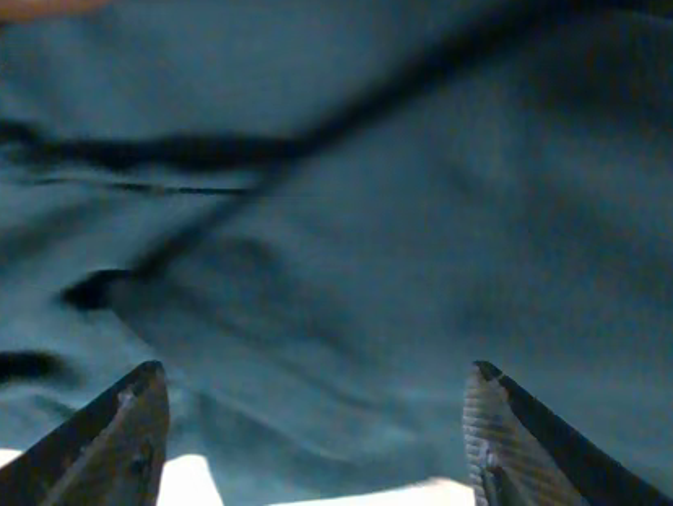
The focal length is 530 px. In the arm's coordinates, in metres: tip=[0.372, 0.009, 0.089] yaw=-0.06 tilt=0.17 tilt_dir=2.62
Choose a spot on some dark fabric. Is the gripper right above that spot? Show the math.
Dark fabric: pixel (282, 212)
Spot straight below the gripper: (359, 219)
Offset right in the picture ≈ -0.026 m
Offset up in the picture ≈ 0.002 m
Picture right, in the arm's axes = (cos(yaw), sin(yaw)) = (cos(-0.06), sin(-0.06)) = (0.998, -0.060)
Picture up, in the arm's axes = (-sin(yaw), cos(yaw)) = (0.060, 0.998)
Move = offset right * picture right + offset up * picture up = -0.026 * (0.998, -0.060) + 0.002 * (0.060, 0.998) = (-0.026, 0.004) m
Goal = tip + move = (0.372, 0.009) + (-0.026, 0.004) = (0.346, 0.013) m
Distance to move = sqrt((-0.026)^2 + 0.004^2) = 0.026 m
Lined up (within 0.02 m)? 0.026 >= 0.02, so no
